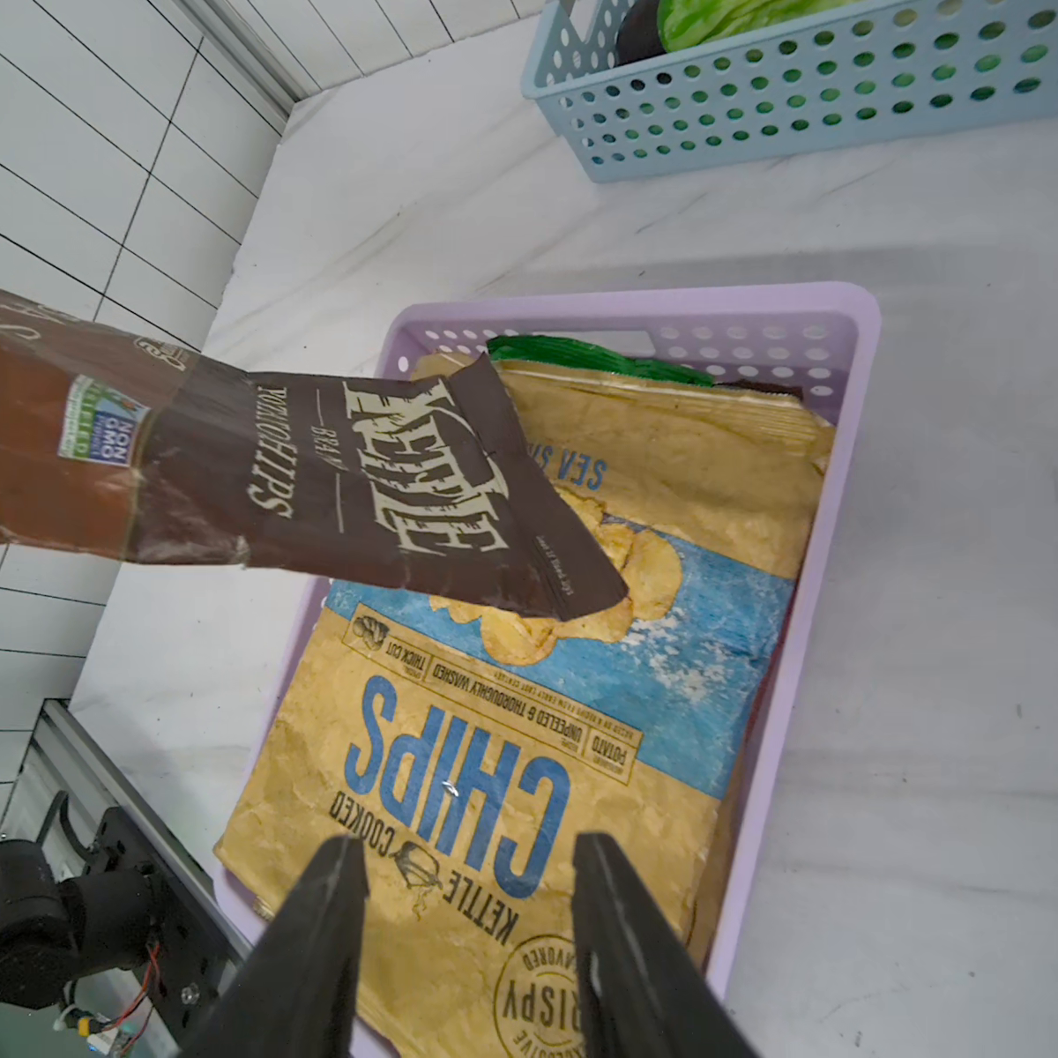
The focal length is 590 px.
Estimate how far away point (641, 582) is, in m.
0.247
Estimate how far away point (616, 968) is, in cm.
7.0
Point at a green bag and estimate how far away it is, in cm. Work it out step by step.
Location: (568, 352)
Edges: (487, 343), (698, 370)
Apparent size = √((698 - 487)² + (370 - 343)²) = 213 px
True size ≈ 11.4 cm
Depth = focal length · true size / apparent size = 590 · 11.4 / 213 = 31.6 cm
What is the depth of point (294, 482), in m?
0.160
